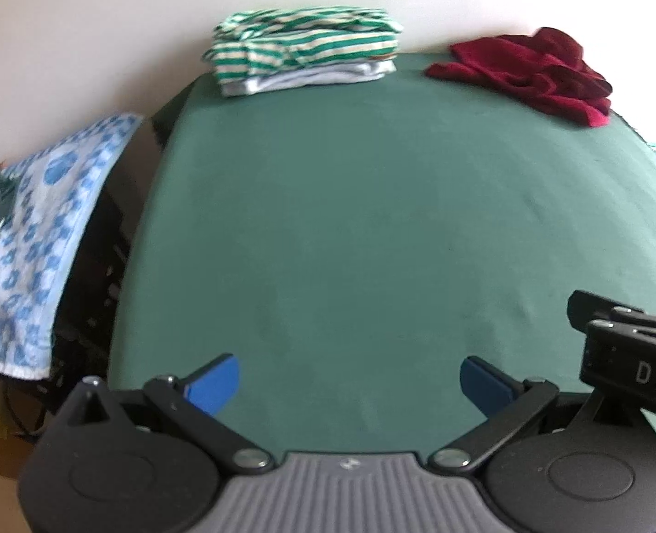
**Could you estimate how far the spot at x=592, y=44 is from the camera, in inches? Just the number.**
24.8

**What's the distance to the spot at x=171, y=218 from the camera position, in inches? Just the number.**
12.5

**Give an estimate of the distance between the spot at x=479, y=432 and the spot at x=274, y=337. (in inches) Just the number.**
7.8

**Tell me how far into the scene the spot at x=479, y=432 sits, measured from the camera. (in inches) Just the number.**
2.6

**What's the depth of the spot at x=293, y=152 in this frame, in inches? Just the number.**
15.2

